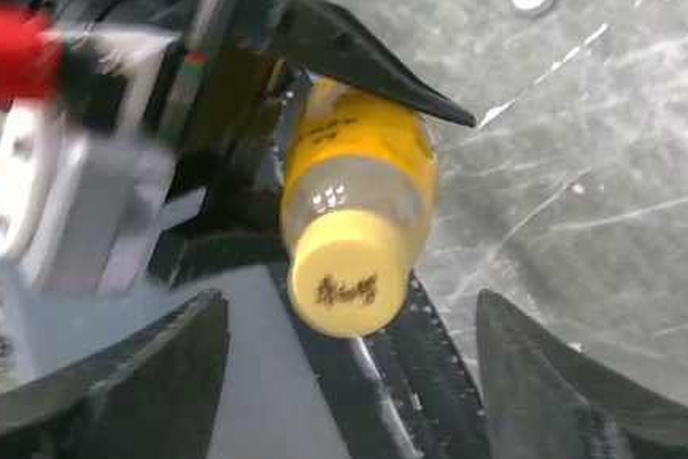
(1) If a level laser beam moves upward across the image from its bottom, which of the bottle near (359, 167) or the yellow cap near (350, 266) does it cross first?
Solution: The yellow cap
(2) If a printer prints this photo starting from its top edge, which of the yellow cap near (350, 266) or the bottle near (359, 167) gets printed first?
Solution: The bottle
